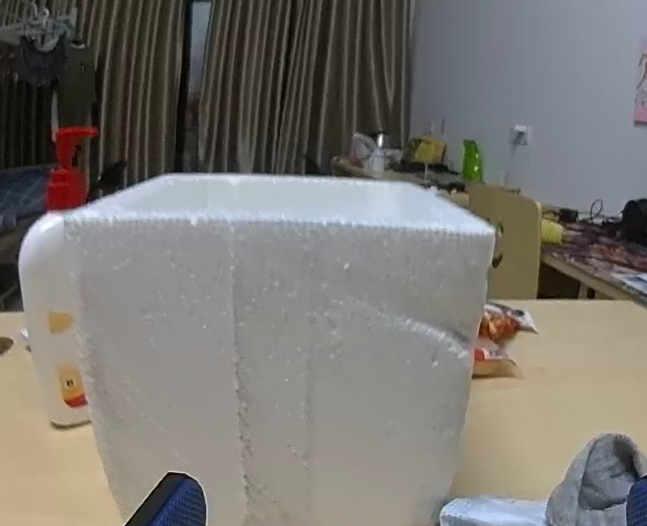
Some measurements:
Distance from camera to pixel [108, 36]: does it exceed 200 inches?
no

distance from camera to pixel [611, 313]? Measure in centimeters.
59.0 centimeters

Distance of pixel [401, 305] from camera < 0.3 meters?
yes

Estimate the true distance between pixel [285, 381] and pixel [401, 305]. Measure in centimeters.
5.7 centimeters

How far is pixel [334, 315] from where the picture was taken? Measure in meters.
0.196 meters

